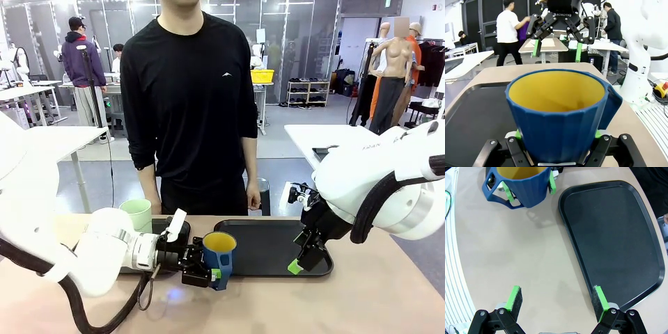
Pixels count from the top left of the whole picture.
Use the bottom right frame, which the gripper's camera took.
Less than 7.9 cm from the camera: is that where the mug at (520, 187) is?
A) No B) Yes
A
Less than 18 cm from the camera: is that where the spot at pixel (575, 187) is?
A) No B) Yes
A
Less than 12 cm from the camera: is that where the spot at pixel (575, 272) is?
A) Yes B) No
B
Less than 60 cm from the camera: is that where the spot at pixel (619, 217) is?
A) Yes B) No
A
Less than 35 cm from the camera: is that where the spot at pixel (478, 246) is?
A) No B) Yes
B
